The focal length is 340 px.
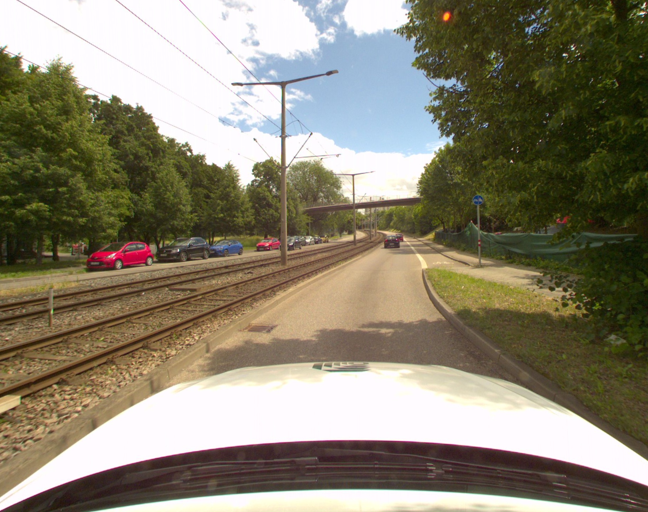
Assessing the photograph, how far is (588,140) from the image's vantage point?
3.64 metres

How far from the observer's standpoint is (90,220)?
1906cm

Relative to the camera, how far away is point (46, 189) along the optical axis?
56.6 feet

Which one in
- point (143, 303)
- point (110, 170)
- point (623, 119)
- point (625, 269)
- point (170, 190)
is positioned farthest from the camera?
point (170, 190)

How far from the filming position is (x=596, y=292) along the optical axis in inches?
158

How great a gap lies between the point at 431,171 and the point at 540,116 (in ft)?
87.6

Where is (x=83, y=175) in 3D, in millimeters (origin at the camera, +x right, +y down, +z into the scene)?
(-12982, -4354, 18849)

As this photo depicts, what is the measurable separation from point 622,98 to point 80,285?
13.2 metres

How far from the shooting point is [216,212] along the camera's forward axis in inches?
1426

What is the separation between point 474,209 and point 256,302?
24.0m

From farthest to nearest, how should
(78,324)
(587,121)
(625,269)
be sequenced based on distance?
(78,324), (587,121), (625,269)

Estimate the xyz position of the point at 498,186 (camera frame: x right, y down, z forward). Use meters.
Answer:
(2.12, -0.83, 4.05)

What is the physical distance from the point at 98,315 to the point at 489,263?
14060mm

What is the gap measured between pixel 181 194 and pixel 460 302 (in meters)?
25.7

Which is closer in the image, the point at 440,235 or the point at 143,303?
the point at 143,303

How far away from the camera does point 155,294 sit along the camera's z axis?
33.4 feet

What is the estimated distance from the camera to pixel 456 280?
918 centimetres

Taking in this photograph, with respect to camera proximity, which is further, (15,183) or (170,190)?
(170,190)

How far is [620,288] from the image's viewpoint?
3486mm

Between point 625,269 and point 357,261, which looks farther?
point 357,261

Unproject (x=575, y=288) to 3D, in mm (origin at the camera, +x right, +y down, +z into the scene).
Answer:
(2782, 347, 3746)

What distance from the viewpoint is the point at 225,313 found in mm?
7581

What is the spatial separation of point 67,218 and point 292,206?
41.9 m
